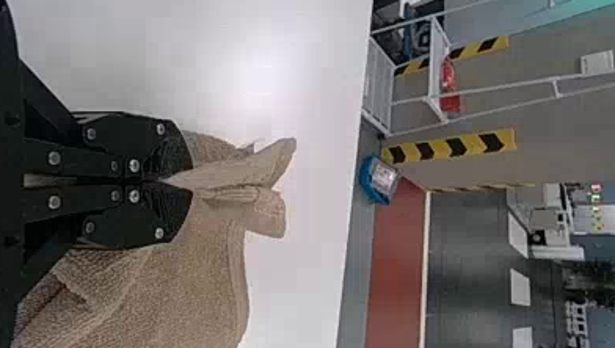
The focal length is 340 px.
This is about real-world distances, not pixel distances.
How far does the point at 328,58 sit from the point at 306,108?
102 millimetres

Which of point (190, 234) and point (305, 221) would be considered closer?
point (190, 234)

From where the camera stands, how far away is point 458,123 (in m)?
2.001

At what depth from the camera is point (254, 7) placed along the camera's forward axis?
39.9 cm

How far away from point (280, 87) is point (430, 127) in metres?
1.840

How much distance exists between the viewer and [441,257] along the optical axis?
3133mm

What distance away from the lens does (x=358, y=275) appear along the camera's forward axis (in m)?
2.059

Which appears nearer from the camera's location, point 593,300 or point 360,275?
point 360,275

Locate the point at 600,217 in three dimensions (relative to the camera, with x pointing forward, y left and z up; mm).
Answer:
(10465, -9095, -1343)

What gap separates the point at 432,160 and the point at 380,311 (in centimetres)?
104.0

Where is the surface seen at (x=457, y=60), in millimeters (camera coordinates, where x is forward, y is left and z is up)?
(2160, -950, 722)

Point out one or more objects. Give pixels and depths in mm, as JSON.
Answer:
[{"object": "towel", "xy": [206, 281], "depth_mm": 298}]

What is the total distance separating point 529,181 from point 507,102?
71.4 centimetres

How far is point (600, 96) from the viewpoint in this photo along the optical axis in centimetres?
160.5

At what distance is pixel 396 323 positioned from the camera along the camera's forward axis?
2373 mm

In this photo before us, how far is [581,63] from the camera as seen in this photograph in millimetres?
1703

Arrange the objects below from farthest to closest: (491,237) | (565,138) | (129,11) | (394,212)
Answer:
(491,237) → (394,212) → (565,138) → (129,11)

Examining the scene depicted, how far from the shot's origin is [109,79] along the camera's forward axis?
26.4 cm
